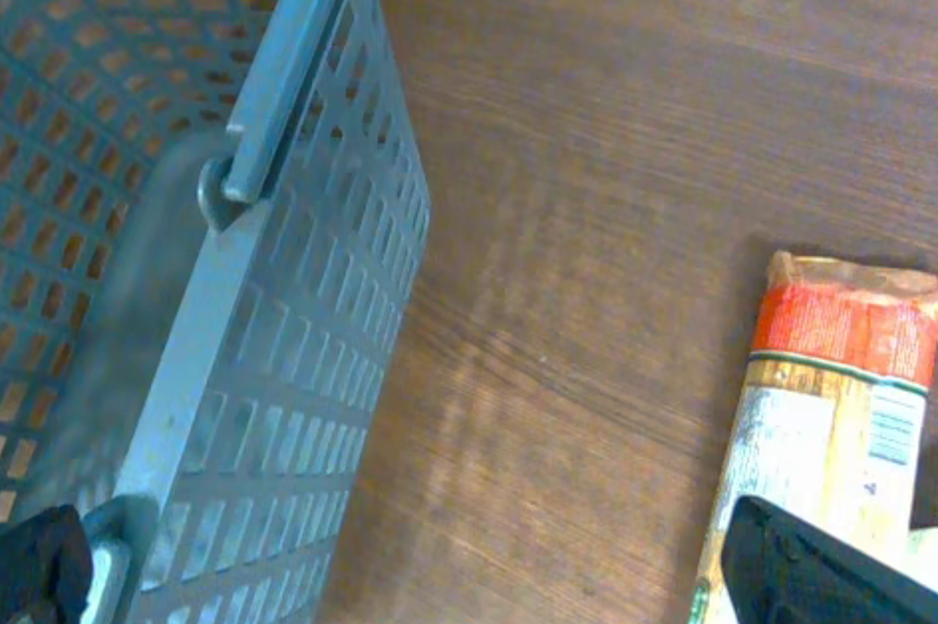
Is the gripper more to the left than the grey perforated basket at (102,187) is?
Answer:
no
Would you say the barcode at (897,408) is less than 80 centimeters from the gripper's fingertips?
Answer:
yes
What advance is still needed to bring the fingertips level with the grey perforated basket at (102,187), in centimetres?
Answer:
approx. 36.5 centimeters
